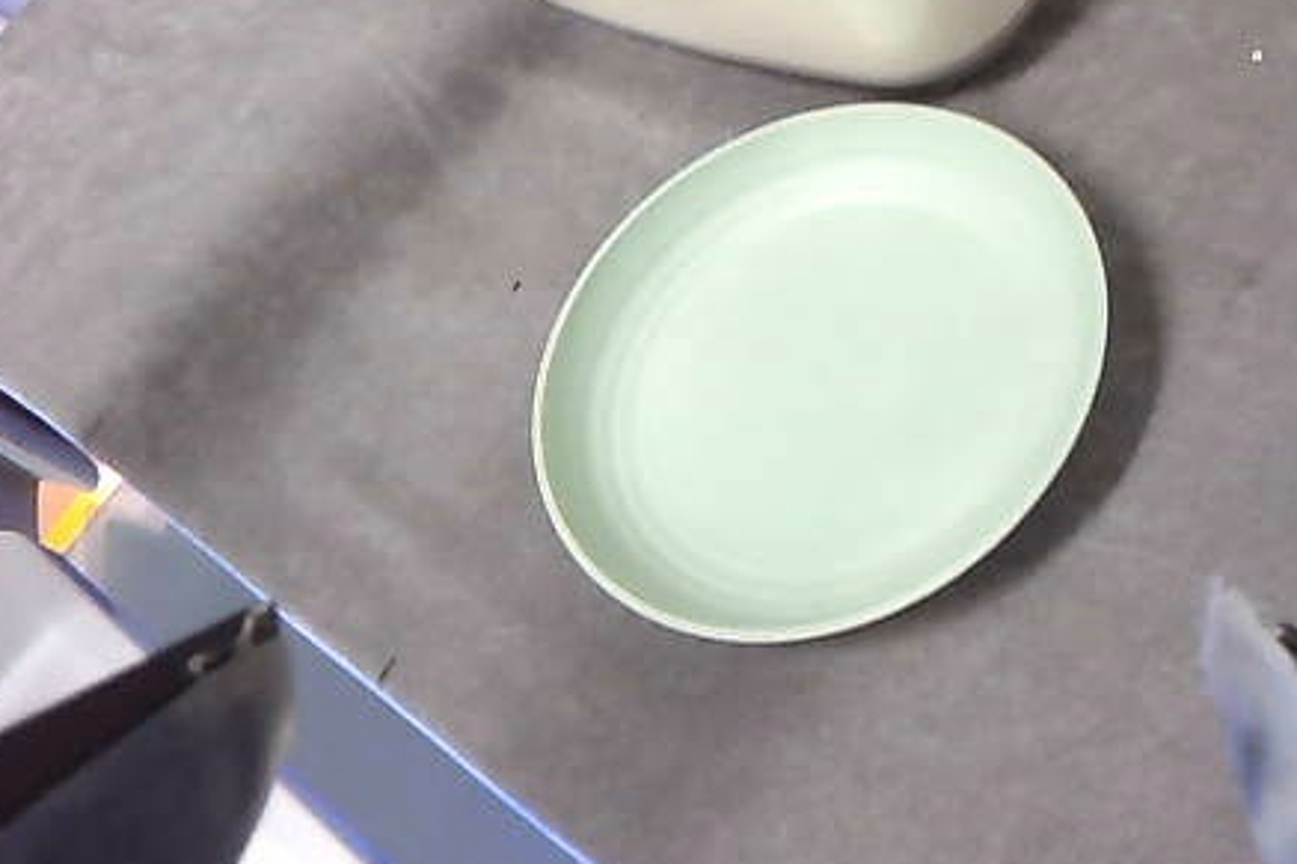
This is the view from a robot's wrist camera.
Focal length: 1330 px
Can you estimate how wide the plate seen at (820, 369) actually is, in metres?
Close to 0.199m.
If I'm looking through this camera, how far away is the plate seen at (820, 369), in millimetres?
The depth is 456mm.
